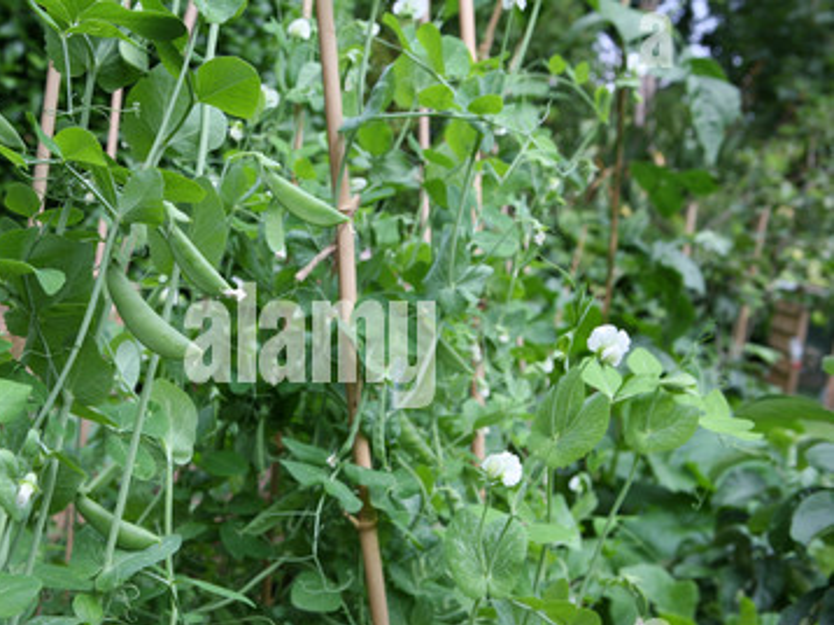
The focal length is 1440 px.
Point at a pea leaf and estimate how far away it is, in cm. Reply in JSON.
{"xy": [485, 551], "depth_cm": 98.1}
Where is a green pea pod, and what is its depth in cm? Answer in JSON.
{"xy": [145, 318], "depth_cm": 81.6}
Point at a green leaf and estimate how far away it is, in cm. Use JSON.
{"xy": [569, 423], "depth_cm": 97.4}
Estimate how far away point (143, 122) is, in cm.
86.2
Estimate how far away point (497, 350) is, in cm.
138.6
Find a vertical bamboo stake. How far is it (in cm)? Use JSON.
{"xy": [753, 271], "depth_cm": 355.6}
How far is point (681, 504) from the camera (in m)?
2.140
